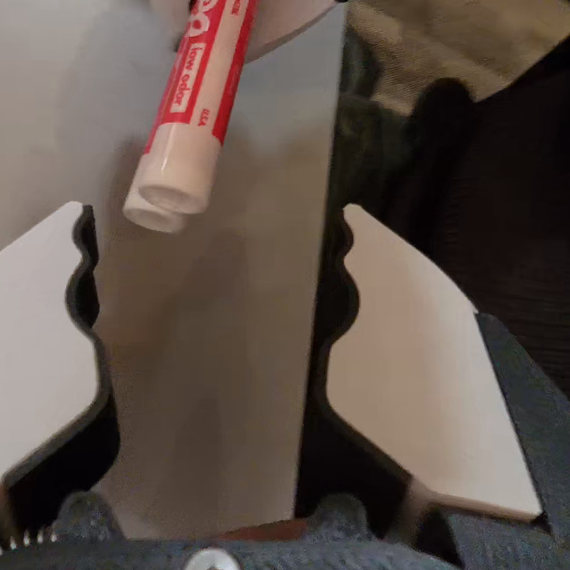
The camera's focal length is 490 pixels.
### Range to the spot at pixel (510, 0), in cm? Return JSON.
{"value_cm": 166.7}

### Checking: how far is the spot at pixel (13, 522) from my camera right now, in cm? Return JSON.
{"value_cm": 6.2}

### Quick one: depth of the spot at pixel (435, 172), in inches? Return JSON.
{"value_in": 12.4}

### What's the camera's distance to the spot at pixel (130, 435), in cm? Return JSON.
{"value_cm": 18.8}

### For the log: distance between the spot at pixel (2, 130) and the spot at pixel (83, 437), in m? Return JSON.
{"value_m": 0.158}

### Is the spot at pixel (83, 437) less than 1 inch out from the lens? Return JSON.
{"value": false}

